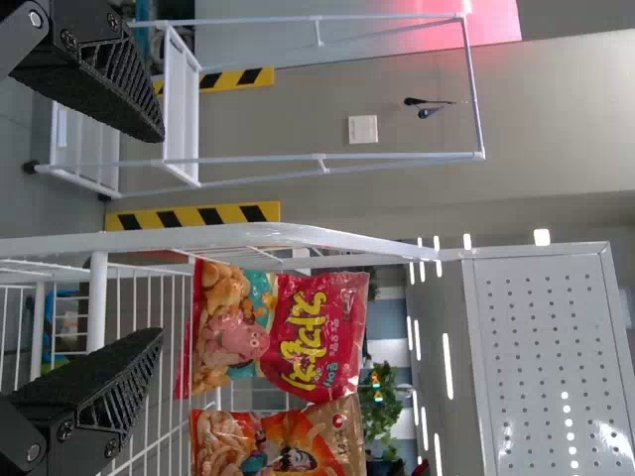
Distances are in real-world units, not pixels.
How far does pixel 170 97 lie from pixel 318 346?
1.27 m

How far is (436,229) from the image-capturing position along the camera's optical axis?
1.89m

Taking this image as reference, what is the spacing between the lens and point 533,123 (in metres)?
1.52

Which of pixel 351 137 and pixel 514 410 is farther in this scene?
pixel 351 137

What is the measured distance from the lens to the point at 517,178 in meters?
1.49

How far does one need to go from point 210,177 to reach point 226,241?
144.3 centimetres

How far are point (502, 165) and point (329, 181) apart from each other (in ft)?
2.21

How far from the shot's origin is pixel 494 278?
1.667 ft

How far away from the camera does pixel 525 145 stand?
4.945ft

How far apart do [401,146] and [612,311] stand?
117.3 cm

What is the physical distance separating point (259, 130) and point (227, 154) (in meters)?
0.17

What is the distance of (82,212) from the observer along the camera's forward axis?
1582 millimetres

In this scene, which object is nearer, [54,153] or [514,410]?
[514,410]

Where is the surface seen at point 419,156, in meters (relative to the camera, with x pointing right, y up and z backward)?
(0.347, 0.264, -1.319)

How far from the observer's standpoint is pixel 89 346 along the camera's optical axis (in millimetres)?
298

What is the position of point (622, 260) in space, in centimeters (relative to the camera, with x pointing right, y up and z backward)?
(172.2, -14.7, -217.1)

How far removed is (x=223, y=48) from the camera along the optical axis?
5.847 feet

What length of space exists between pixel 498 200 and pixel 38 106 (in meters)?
1.74

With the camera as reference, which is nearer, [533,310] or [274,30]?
[533,310]

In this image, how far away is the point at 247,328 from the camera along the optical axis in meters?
0.45

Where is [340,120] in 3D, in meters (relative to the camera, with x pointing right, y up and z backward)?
(0.100, 0.475, -1.627)
